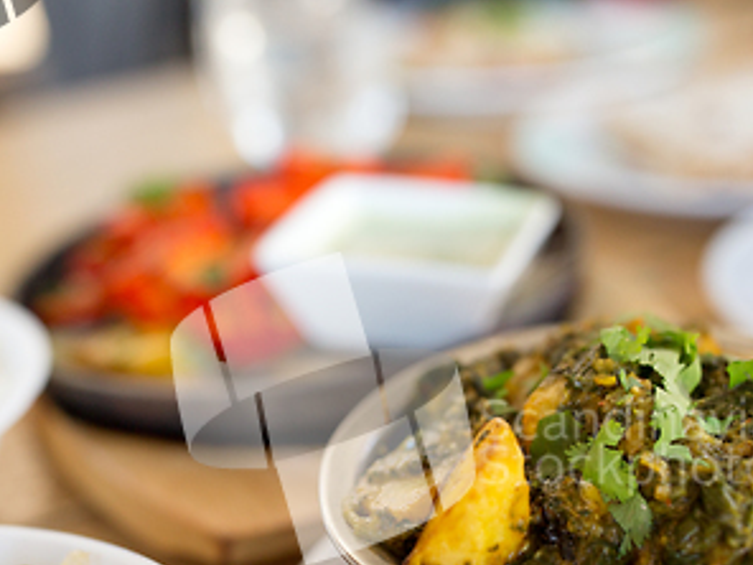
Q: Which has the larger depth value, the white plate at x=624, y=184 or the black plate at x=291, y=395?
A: white plate
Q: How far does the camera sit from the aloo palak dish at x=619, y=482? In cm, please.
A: 32.5
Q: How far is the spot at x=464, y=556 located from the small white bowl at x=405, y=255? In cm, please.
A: 24.7
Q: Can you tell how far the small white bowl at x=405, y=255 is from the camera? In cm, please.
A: 55.2
